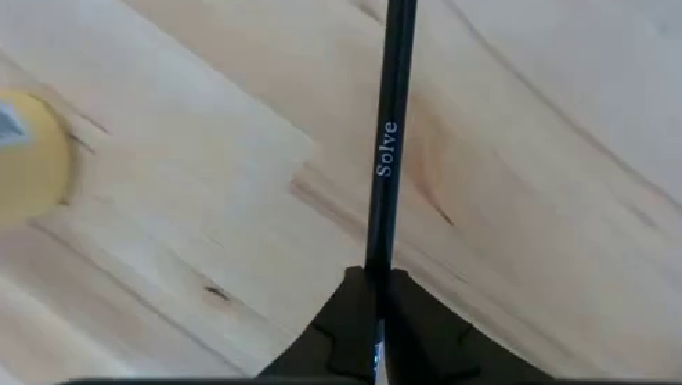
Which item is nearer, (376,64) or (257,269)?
(376,64)

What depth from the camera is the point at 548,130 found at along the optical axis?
0.144 metres

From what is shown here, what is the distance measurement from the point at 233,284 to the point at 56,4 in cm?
12.2

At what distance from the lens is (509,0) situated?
0.456 ft

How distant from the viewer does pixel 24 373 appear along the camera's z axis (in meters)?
0.204

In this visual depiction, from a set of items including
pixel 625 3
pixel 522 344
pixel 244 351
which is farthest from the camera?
pixel 244 351

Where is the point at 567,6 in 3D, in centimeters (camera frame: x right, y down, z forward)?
(6.8, -5.6, 13.7)

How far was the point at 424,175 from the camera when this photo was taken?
15.4 cm

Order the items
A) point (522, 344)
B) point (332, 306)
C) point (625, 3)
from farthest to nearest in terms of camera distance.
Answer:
point (522, 344) → point (625, 3) → point (332, 306)

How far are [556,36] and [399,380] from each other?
0.373 feet

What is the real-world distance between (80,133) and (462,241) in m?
0.150

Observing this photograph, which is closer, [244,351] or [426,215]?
[426,215]

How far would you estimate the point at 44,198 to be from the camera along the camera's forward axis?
166 mm

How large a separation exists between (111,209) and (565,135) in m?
0.169

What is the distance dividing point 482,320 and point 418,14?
107mm

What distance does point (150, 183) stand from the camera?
0.567 feet

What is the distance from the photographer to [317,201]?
16.3 cm

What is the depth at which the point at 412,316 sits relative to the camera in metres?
0.078

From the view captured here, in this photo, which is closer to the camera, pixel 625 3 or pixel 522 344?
pixel 625 3

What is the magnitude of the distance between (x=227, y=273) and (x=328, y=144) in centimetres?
6.5

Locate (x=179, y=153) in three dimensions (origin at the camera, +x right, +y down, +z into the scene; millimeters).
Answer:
(-61, -15, 168)

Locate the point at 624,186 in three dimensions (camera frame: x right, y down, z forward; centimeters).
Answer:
(9.0, -0.2, 14.4)

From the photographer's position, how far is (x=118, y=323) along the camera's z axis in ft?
0.620
